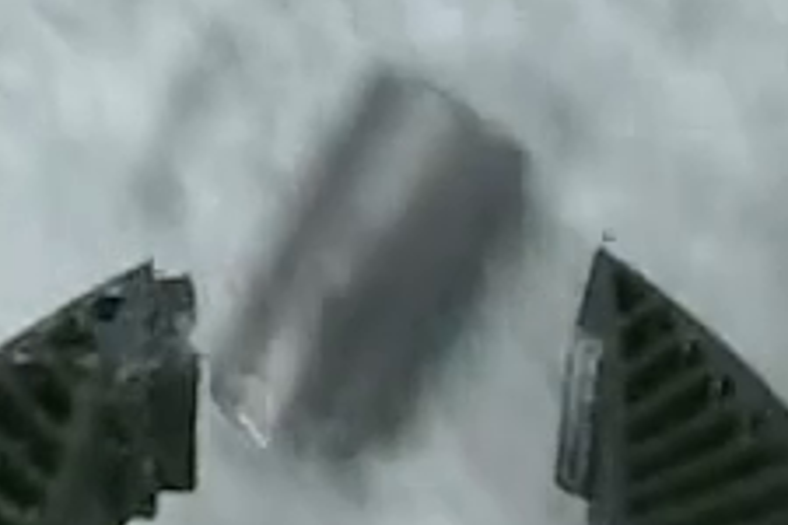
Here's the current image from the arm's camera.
- how wide would u say the dark sleeve is
No need to be exact.
- 2cm
- Sanity check: how long is the dark sleeve really? No need to be exact.
- 4cm
- What depth would a depth sensor at the camera report for the dark sleeve? No need to be exact.
- 14cm
